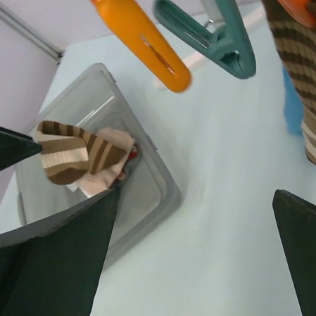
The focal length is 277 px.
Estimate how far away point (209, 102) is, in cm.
56.5
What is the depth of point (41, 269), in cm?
7.7
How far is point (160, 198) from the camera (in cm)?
53.7
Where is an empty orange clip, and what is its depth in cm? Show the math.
Position in the image: (140, 42)
Endpoints: (128, 47), (155, 27)
Apparent span = √((155 − 128)² + (47 − 27)²) = 34 px
True span ≈ 1.7 cm
Depth = focal length × true span / apparent span = 277 × 1.7 / 34 = 13.8 cm
